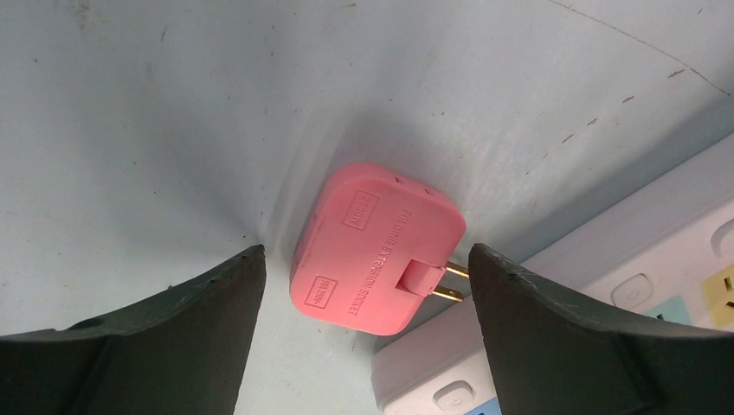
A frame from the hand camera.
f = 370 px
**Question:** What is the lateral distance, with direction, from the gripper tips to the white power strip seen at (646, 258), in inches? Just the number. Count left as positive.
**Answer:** -4.2

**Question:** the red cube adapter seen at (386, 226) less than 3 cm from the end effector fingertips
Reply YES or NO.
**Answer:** YES

